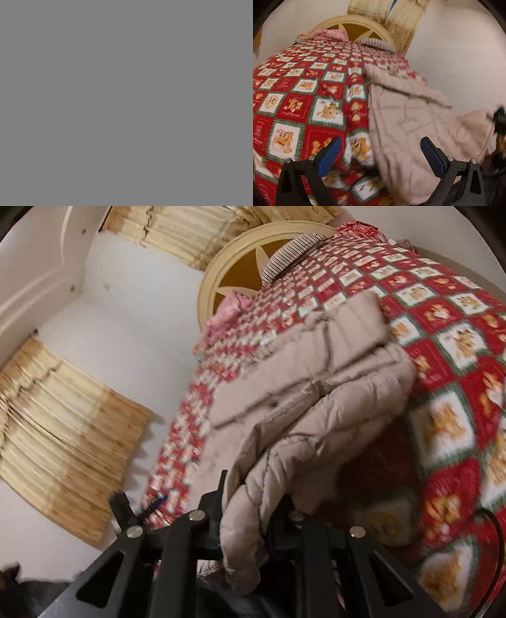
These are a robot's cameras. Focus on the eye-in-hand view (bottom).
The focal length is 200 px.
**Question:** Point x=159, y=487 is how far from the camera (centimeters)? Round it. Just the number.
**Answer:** 78

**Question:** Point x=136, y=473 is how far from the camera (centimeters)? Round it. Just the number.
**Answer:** 156

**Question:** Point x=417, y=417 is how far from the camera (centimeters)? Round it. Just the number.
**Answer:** 18

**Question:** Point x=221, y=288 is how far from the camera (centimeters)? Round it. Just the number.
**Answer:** 167

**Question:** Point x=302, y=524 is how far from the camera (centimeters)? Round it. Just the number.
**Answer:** 7

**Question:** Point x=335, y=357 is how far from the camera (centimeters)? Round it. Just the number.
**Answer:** 30

